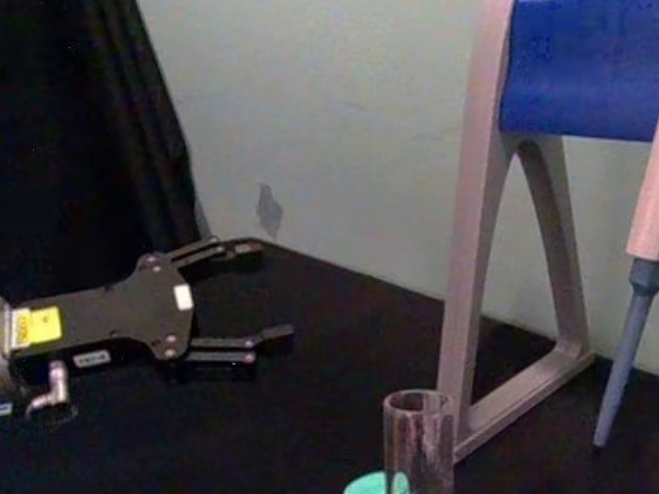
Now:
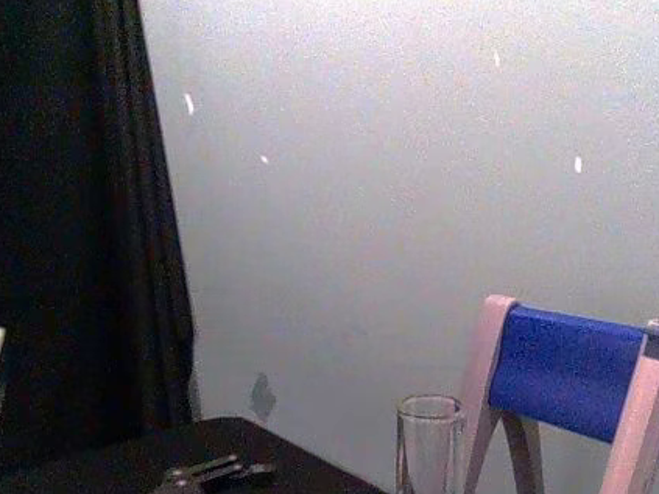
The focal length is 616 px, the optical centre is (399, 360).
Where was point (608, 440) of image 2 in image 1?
[652, 134]
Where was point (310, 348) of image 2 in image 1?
[307, 140]
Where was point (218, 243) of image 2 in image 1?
[191, 34]
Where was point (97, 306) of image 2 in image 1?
[77, 130]
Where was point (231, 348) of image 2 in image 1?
[227, 160]
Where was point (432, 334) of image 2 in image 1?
[437, 90]
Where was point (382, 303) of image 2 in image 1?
[377, 63]
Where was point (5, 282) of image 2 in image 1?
out of view
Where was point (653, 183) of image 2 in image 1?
out of view
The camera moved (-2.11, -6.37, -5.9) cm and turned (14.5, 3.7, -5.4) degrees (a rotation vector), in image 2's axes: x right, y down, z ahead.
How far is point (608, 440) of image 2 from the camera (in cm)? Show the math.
In image 1: (652, 134)
Lens distortion: small
Corrected for the turn = (652, 134) rotated by (-14.5, -3.7, 5.4) degrees = (606, 323)
Shift in y = 323 - 440 = -117 px
Pixels from centre = 323 - 360 = -37 px
Depth = (focal length * move down - pixels from centre * move ahead) / shift = (616 * (-6.37) - (-37) * (-5.9)) / (-117) = (-3923.92 - 218.3) / (-117) = -4142.22 / (-117) = 35.4 cm
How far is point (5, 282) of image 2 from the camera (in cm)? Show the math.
In image 1: out of view, so can't triangulate
Depth by eye ~ 85.9 cm
